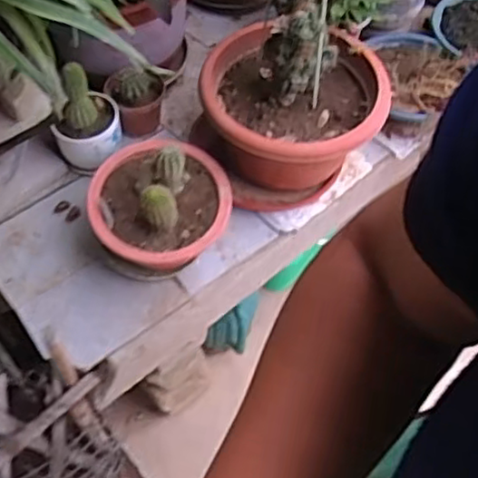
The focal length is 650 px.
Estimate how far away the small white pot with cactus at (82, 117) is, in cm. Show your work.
Endpoints: (79, 64), (79, 171)
True size ≈ 17.3 cm
Size in the image = 171 - 64 = 107 px
Depth = focal length · true size / size in the image = 650 · 17.3 / 107 = 105.1 cm
